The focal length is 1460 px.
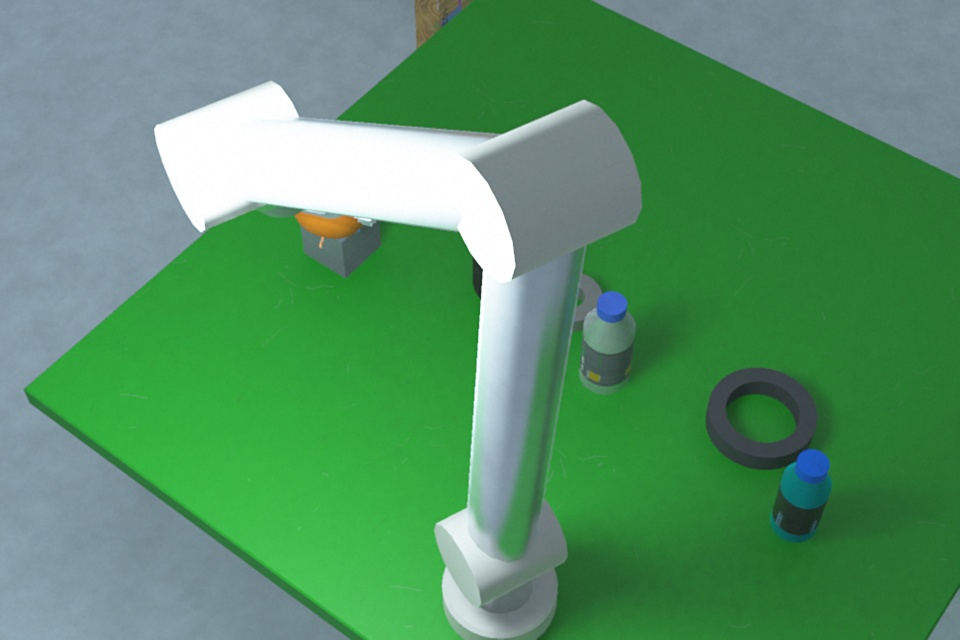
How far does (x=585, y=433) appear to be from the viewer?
4.977ft

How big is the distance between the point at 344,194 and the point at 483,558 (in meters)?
0.428

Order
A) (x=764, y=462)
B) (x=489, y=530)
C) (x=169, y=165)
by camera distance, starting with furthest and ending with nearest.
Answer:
1. (x=764, y=462)
2. (x=489, y=530)
3. (x=169, y=165)

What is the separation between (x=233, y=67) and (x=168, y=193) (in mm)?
385

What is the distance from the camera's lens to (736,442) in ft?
4.859

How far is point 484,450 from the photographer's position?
1.121m

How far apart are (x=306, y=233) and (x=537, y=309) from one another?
2.411ft

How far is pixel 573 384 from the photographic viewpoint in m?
1.555

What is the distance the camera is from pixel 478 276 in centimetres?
159.9

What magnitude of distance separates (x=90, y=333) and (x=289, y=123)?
2.215ft

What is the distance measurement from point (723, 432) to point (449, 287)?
353 mm

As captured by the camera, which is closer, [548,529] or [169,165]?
[169,165]

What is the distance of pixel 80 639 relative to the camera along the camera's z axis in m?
2.382

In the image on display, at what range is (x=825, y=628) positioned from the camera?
1382mm

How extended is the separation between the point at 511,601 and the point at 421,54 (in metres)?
0.806

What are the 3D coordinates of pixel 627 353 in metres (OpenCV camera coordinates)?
(0.152, 0.034, 1.501)

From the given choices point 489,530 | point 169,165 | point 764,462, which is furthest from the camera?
point 764,462

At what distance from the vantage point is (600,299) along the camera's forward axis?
4.817 ft

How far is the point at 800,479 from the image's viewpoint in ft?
4.497

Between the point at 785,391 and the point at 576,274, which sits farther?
the point at 785,391

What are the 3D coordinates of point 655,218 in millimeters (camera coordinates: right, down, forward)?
(204, -118, 1697)

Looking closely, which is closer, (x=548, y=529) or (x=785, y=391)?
(x=548, y=529)

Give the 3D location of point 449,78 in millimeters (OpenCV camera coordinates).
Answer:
(-39, -305, 1841)
